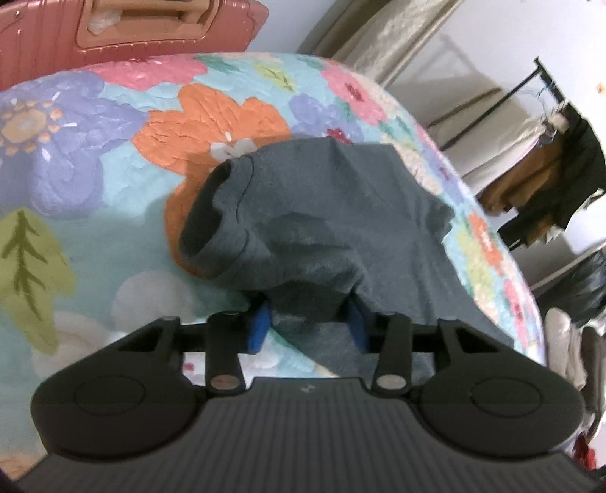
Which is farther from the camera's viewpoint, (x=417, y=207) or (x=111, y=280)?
(x=417, y=207)

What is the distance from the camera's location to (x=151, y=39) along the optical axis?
231mm

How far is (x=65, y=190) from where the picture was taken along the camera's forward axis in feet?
0.38

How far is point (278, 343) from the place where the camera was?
157mm

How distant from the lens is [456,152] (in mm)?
941

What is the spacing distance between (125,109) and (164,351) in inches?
7.00

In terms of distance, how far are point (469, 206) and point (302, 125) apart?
51.2 centimetres

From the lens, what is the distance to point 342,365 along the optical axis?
167 millimetres

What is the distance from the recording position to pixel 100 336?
104 millimetres

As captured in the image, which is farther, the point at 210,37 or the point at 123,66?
the point at 210,37

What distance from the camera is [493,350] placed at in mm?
69

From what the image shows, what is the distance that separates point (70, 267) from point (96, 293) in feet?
0.07

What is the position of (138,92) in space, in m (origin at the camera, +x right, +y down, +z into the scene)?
(-0.132, -0.113, 0.173)

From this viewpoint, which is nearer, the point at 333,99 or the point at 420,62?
the point at 333,99

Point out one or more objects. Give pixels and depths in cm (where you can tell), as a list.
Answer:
- pink suitcase (125, 30): 19.2 cm
- flowered quilt (94, 227): 12.2 cm
- dark grey T-shirt (333, 227)

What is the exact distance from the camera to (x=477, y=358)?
2.50 inches

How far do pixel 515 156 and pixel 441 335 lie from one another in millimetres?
1018

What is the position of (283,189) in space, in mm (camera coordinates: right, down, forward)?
(-16, -34, 204)
